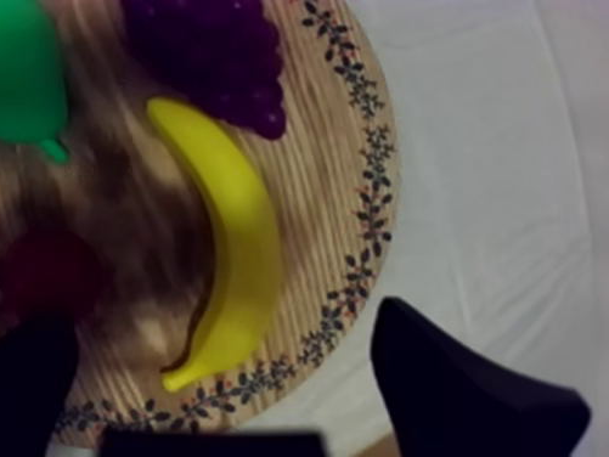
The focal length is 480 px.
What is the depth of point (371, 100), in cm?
25.8
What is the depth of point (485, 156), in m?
0.308
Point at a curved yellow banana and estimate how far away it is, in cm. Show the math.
Pixel: (236, 320)
Edges: (210, 120), (225, 370)
Size in pixels = sqrt((225 - 210)**2 + (370 - 120)**2) = 250 px
Real size ~ 12.2 cm
Depth = focal length * real size / size in pixels = 480 * 12.2 / 250 = 23.4 cm
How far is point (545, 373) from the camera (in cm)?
37.0
